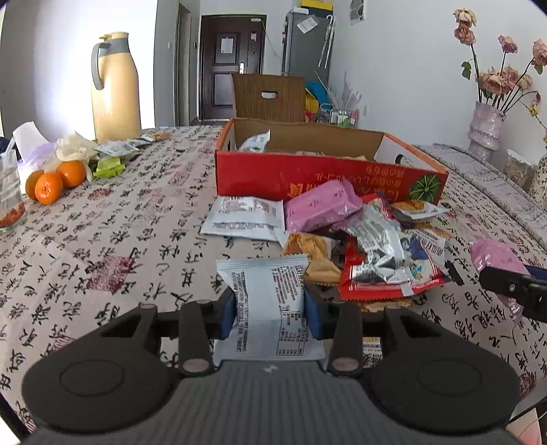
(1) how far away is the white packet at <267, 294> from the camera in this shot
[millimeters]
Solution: 122
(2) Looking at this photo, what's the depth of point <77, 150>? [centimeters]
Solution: 34.4
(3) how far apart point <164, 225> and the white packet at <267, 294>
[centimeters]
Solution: 18.9
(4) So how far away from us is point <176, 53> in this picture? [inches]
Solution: 106.1
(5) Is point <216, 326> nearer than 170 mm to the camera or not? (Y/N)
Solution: Y
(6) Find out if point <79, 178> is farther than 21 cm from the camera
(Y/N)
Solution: Y
